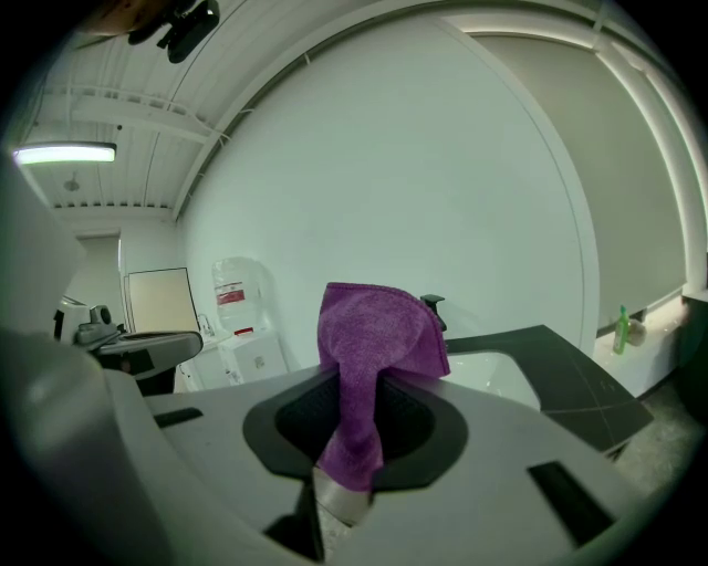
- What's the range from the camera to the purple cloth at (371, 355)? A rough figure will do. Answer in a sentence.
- I'd estimate 9 cm.
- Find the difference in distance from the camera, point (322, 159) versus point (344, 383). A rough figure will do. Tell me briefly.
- Just about 62 cm.
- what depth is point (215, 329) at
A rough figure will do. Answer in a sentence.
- Its depth is about 151 cm.
